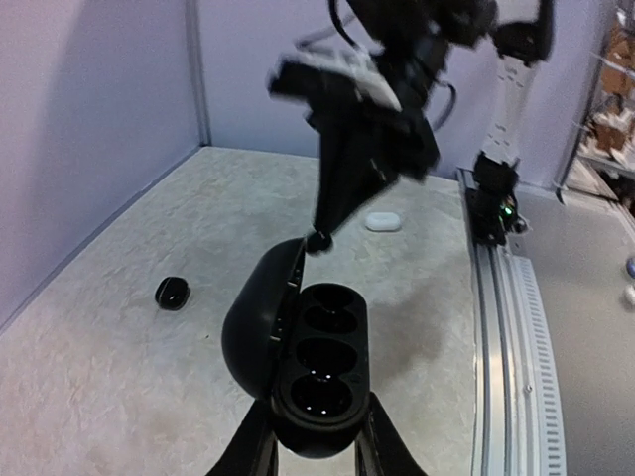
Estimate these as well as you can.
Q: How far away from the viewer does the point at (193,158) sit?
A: 863 mm.
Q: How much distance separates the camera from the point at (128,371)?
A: 371 mm.
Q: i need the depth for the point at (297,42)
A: 739 mm.
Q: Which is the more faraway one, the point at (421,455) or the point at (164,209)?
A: The point at (164,209).
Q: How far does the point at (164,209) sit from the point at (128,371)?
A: 381 mm.
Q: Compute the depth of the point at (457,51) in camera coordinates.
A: 662 mm.
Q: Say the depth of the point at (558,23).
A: 523 mm.
